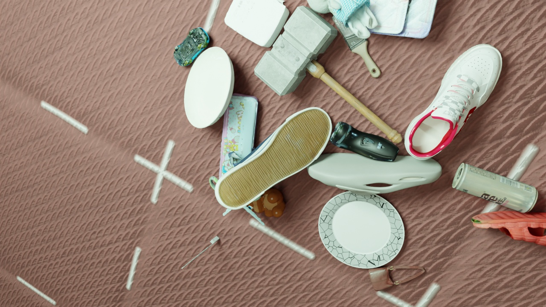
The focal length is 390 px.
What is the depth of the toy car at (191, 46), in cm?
90.0
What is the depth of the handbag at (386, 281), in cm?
88.1
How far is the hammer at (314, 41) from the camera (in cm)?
78.5
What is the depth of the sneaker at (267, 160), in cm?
84.7
